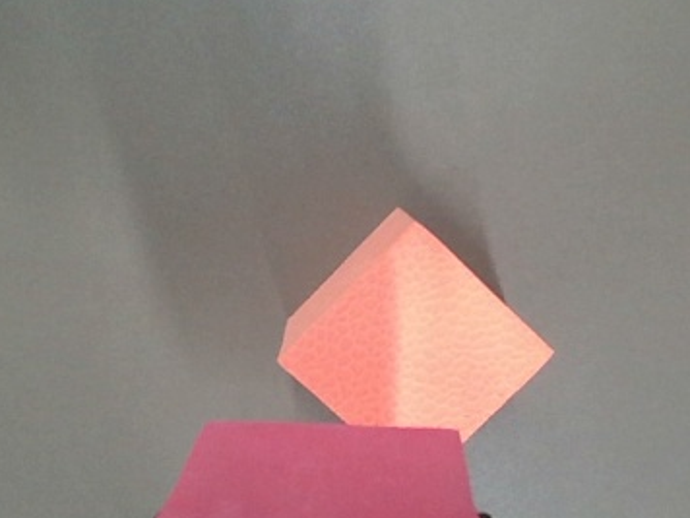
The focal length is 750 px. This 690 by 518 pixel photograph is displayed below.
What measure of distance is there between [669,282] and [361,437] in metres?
0.174

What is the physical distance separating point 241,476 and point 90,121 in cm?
17.5

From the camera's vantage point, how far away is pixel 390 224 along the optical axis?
261 millimetres

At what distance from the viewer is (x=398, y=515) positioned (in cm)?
13.1

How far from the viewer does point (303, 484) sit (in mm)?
142

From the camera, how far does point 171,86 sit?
0.902ft

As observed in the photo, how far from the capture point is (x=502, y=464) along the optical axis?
29.3cm

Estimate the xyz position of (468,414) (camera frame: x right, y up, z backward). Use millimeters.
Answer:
(38, -47, -227)

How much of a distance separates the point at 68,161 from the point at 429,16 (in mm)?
141

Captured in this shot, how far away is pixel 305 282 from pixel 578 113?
11.9cm

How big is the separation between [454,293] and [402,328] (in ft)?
0.061

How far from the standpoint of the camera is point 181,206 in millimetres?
280

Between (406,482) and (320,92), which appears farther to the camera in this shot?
(320,92)

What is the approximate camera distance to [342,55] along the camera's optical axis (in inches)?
10.80

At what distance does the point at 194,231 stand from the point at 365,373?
0.095 metres

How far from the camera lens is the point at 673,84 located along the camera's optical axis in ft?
0.906

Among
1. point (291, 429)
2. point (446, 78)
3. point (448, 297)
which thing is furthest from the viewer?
point (446, 78)

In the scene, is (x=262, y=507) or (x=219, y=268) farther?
(x=219, y=268)

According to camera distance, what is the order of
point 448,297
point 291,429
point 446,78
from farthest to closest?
point 446,78 > point 448,297 > point 291,429

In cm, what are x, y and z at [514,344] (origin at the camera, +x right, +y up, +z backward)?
(5.1, -2.6, -22.4)

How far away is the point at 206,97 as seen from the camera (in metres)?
0.276

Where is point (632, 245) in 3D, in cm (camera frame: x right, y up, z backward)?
(11.0, 0.5, -28.3)

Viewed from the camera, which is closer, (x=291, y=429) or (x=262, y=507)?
(x=262, y=507)
